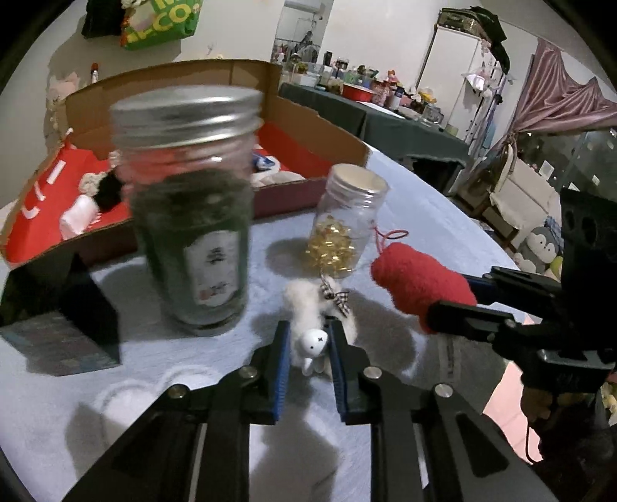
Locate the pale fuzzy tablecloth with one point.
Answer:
(193, 382)

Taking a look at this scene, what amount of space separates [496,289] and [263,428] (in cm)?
17.0

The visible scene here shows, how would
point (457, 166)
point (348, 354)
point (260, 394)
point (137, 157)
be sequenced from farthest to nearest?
point (457, 166) → point (348, 354) → point (260, 394) → point (137, 157)

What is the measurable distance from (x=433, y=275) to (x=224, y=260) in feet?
0.359

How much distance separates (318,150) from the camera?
27.2 centimetres

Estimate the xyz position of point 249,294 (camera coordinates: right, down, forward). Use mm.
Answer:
(-40, 19, 156)

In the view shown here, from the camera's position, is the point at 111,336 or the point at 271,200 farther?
the point at 271,200

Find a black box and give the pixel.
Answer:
[62,332]

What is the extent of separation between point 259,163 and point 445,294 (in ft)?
0.788

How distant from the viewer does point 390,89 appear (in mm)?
1015

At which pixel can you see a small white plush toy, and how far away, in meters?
(305, 309), 0.123 meters

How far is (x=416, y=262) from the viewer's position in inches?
5.02

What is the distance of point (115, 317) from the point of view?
0.370 feet

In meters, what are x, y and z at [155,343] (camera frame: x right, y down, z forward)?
(-0.093, 0.047, 0.117)

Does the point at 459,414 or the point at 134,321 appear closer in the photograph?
the point at 459,414

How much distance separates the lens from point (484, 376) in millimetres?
141

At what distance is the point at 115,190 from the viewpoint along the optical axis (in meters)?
0.171

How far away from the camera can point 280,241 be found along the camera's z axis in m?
0.197

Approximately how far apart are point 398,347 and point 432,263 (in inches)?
2.51

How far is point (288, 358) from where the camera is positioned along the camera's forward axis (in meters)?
0.099
